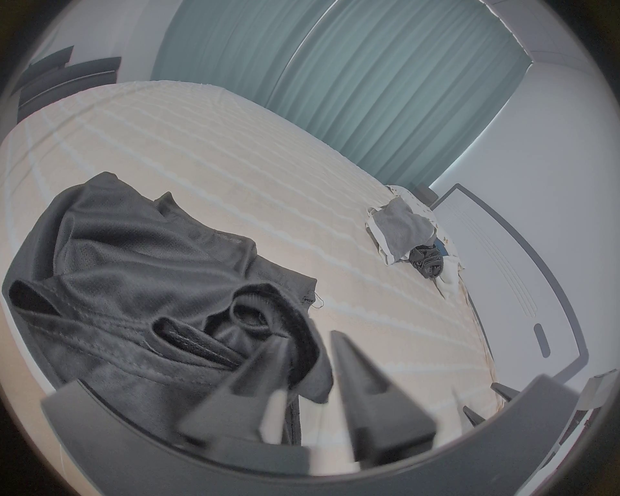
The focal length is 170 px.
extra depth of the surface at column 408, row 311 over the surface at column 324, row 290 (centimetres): 8
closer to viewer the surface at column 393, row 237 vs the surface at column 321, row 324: surface at column 321, row 324
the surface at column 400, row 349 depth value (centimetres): 22
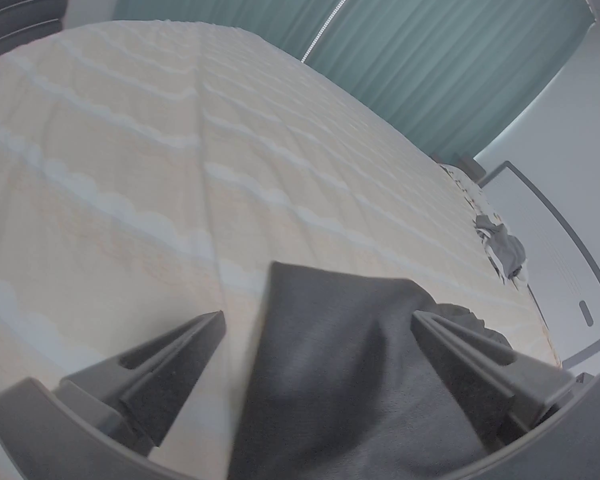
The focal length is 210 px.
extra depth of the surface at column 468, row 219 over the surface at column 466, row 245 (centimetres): 23
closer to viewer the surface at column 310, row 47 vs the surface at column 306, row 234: surface at column 306, row 234
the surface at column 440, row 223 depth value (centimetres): 41
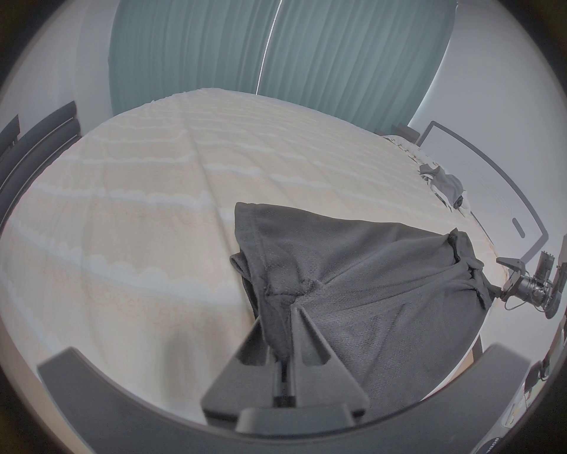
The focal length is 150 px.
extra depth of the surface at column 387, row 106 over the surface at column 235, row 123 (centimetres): 88
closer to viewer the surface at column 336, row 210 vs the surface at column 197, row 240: surface at column 197, row 240
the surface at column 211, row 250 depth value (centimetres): 11
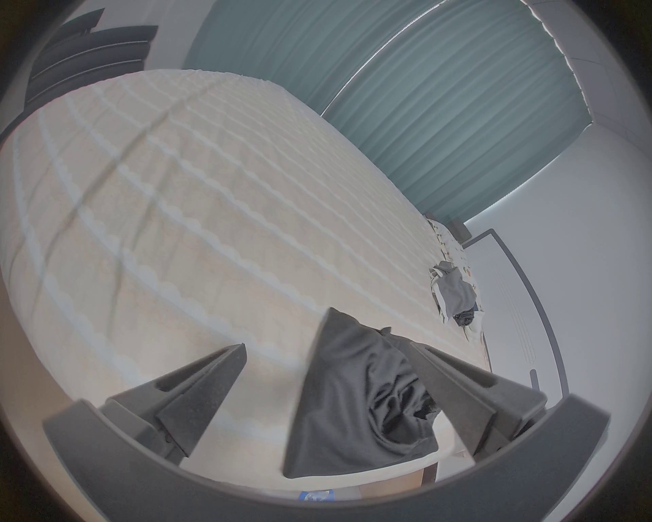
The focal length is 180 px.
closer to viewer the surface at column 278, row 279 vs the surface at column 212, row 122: surface at column 278, row 279
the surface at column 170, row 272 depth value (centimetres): 14
